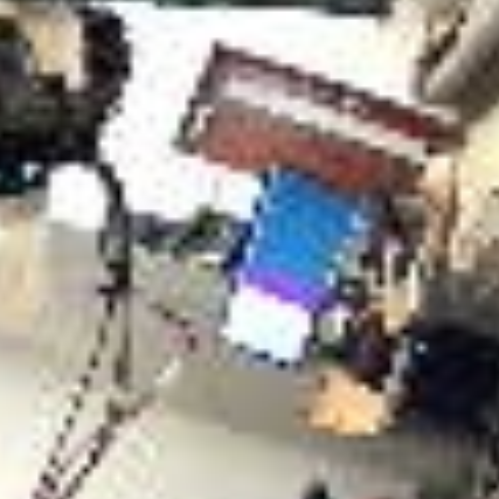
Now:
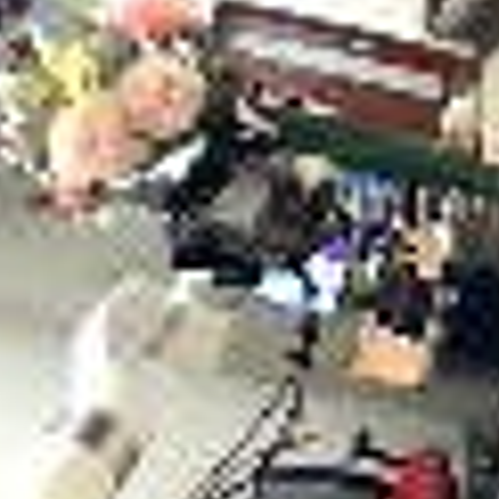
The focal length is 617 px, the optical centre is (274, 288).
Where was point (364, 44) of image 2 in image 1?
[351, 102]
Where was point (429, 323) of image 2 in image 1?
[390, 377]
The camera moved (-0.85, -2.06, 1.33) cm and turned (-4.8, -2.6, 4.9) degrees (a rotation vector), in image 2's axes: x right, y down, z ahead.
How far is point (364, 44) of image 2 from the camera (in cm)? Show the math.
Same point in image 1: (351, 102)
Lens distortion: too large to triangulate
Depth ≈ 424.5 cm
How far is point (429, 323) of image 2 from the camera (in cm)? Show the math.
Same point in image 1: (390, 377)
Lens distortion: small
Corrected for the turn = (390, 377) rotated by (4.8, 2.6, -4.9) degrees = (423, 314)
Shift in y = 314 - 323 = -9 px, too small to triangulate
Depth ≈ 141.0 cm
